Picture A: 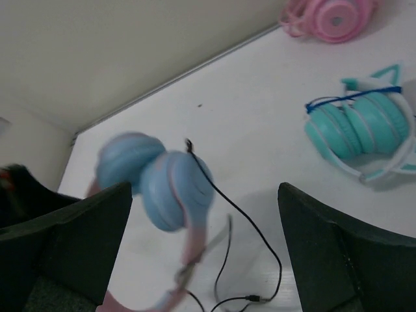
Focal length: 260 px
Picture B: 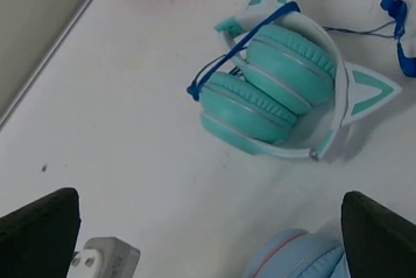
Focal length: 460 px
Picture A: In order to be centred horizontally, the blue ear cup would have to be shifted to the right.
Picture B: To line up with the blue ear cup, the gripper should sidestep right.
